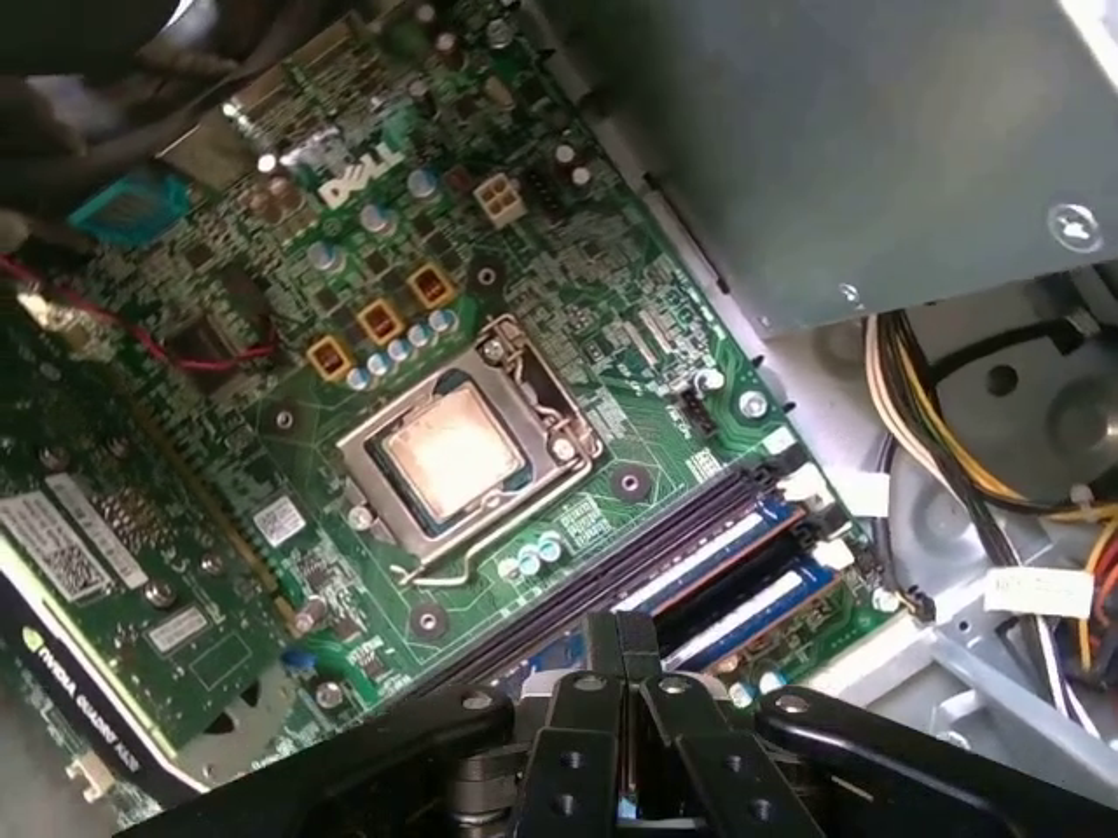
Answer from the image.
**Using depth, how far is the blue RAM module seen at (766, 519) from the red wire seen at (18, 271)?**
0.221 metres.

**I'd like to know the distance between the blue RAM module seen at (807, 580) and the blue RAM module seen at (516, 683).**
0.087 metres.

